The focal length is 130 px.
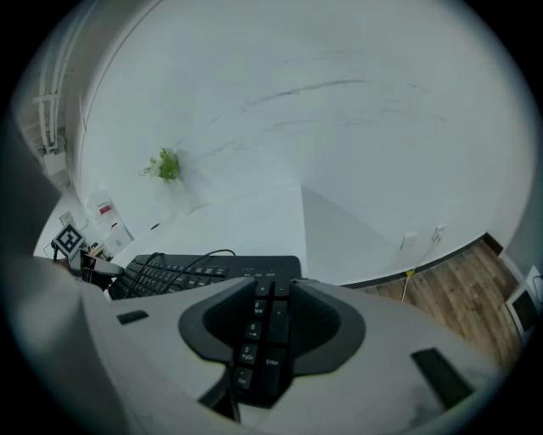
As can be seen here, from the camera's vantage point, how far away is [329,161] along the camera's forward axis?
1.317ft

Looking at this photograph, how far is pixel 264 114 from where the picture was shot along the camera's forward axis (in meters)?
0.360

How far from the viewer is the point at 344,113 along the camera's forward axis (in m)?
0.315

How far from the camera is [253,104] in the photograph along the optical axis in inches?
13.64

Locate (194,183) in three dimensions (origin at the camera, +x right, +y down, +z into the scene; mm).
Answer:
(-358, -149, 531)

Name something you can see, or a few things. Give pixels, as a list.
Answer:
- keyboard [195, 273]

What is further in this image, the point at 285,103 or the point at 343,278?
the point at 343,278

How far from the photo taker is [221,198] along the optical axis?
0.547m

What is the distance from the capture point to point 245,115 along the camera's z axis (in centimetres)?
37.0

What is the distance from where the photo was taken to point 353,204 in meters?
0.456

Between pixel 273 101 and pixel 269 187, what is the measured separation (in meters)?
0.302

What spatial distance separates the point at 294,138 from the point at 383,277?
3.116 feet

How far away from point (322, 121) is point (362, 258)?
65.8 cm

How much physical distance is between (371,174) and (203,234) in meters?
0.612

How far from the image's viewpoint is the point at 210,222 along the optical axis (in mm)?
413

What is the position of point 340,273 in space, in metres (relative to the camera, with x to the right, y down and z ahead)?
(0.397, 0.341, 0.654)

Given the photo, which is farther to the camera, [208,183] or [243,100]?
[208,183]

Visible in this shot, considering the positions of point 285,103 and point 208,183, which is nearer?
point 285,103
